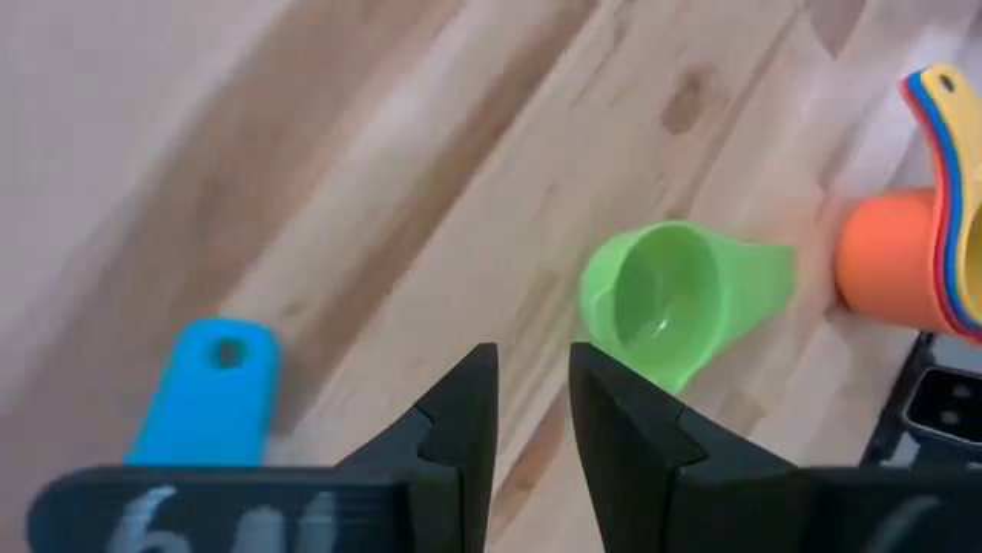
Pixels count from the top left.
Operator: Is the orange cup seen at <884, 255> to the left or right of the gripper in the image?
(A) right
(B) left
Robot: A
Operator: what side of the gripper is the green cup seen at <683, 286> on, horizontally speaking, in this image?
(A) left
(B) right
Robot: B
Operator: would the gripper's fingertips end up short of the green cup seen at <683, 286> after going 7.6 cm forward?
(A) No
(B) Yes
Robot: B
